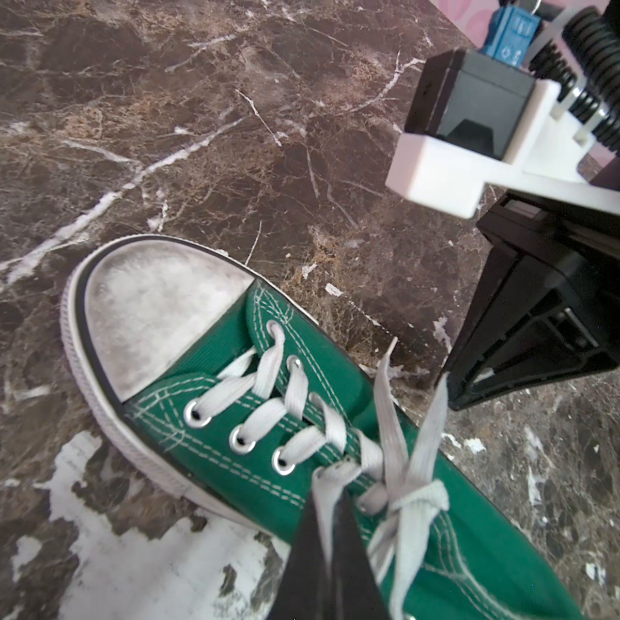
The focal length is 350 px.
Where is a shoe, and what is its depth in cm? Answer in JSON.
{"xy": [229, 399], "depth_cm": 12.3}
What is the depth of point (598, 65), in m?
0.11
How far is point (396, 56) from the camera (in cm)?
38.2
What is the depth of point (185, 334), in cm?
13.0
